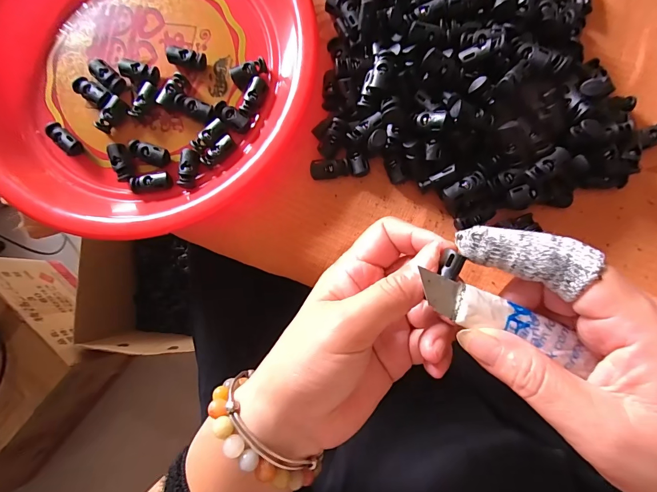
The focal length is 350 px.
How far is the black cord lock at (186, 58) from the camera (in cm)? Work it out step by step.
Edge pixels: (165, 53), (207, 64)
True size ~ 3.2 cm
Size in the image = sqrt((207 - 165)**2 + (64 - 53)**2) = 43 px
Depth = focal length * true size / size in the image = 350 * 3.2 / 43 = 26.0 cm
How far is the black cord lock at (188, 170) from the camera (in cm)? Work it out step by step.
Edge pixels: (191, 148), (184, 187)
True size ~ 2.9 cm
Size in the image = sqrt((191 - 184)**2 + (187 - 148)**2) = 40 px
Depth = focal length * true size / size in the image = 350 * 2.9 / 40 = 25.4 cm
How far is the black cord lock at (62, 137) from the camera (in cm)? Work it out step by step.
Edge pixels: (47, 124), (80, 154)
True size ~ 3.3 cm
Size in the image = sqrt((80 - 47)**2 + (154 - 124)**2) = 45 px
Depth = focal length * true size / size in the image = 350 * 3.3 / 45 = 25.7 cm
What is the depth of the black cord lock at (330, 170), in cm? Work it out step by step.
Edge pixels: (309, 171), (349, 168)
True size ~ 2.8 cm
Size in the image = sqrt((349 - 309)**2 + (171 - 168)**2) = 40 px
Depth = focal length * true size / size in the image = 350 * 2.8 / 40 = 24.5 cm
